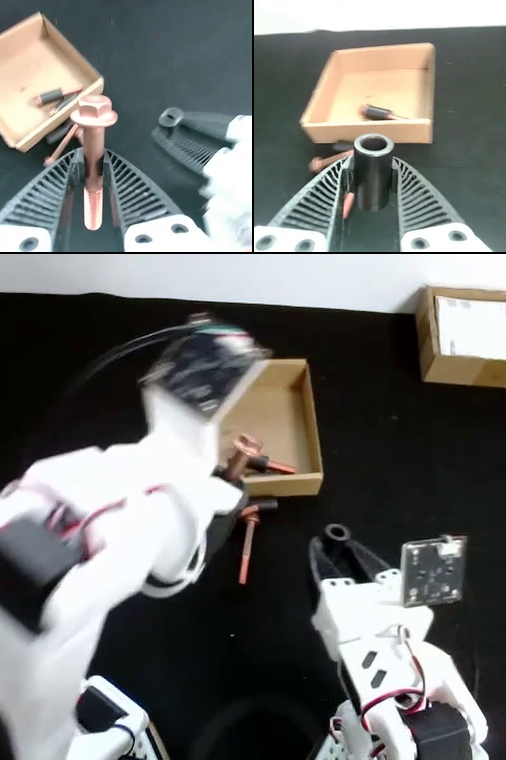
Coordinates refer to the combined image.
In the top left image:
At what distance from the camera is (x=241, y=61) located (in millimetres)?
452

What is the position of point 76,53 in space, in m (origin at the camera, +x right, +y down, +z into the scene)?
(-0.078, -0.115, 0.373)

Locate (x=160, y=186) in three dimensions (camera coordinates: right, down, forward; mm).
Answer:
(51, 90, 361)

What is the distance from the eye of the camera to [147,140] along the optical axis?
0.382 m

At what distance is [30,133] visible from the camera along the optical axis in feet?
1.152

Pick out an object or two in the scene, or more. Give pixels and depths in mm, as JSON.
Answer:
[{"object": "copper bolt", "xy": [93, 132], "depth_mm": 116}]

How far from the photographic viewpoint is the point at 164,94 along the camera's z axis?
0.413m

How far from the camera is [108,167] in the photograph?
4.55 inches

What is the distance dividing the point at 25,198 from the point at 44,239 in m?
0.025

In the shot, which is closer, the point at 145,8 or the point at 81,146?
the point at 81,146

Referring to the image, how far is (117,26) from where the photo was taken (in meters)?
0.446

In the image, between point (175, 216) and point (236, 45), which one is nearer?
point (175, 216)

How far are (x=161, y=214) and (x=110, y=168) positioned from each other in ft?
0.114

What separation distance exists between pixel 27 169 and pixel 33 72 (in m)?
0.159

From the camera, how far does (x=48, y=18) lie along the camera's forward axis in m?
0.435

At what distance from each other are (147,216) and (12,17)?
0.475 metres

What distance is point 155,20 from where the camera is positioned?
46.1 cm

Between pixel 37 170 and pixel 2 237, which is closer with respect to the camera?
pixel 2 237
